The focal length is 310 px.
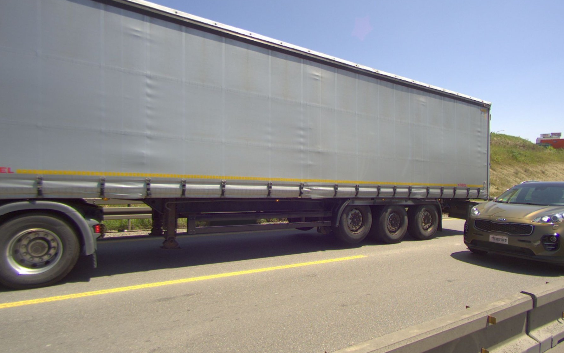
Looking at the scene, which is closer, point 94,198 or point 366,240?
point 94,198

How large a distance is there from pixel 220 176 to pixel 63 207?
7.59 feet

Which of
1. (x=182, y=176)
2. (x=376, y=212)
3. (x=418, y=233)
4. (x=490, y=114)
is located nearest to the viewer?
(x=182, y=176)

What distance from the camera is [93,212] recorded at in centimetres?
453

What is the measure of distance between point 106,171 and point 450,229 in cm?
963

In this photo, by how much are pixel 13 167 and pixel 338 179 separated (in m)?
5.42

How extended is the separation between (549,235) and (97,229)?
7892 mm

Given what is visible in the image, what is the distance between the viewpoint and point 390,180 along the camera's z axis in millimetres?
7626

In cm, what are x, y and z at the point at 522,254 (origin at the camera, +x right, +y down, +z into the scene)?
(506, 157, 640)

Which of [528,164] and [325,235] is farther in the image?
[528,164]

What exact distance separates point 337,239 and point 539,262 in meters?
4.06

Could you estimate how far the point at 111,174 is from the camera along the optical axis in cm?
463

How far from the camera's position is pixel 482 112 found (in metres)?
9.87

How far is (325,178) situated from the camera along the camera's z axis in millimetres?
6627

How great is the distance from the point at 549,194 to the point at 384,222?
4117 mm

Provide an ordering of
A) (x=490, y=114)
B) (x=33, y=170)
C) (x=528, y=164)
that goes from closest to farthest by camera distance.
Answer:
1. (x=33, y=170)
2. (x=490, y=114)
3. (x=528, y=164)

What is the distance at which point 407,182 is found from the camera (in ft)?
26.0

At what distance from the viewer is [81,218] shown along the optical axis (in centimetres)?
440

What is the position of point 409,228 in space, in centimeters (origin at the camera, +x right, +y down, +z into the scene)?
(336, 131, 813)

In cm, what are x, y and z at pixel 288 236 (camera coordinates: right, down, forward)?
(17, 150, 804)

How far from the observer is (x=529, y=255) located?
6.36 metres

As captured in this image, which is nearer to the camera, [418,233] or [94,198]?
[94,198]

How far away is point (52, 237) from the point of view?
4314mm
